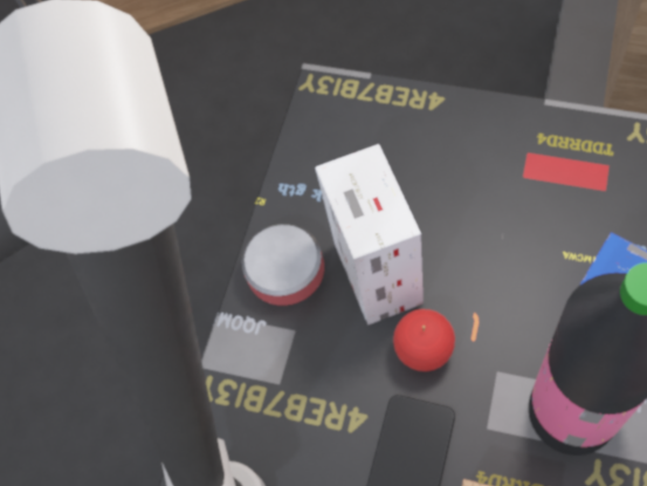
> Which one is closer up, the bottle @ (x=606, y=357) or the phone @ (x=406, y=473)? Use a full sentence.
Comparing how far the bottle @ (x=606, y=357) and the phone @ (x=406, y=473) are from the camera, the nearer is the bottle.
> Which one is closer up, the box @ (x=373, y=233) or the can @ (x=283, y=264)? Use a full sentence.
Comparing how far the box @ (x=373, y=233) and the can @ (x=283, y=264) are from the camera, the nearer is the box.
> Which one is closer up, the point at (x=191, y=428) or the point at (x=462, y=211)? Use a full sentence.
Comparing how far the point at (x=191, y=428) and the point at (x=462, y=211) are from the camera, the nearer is the point at (x=191, y=428).
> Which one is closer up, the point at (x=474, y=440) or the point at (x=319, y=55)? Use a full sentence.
Comparing how far the point at (x=474, y=440) and the point at (x=319, y=55) are from the camera, the nearer is the point at (x=474, y=440).
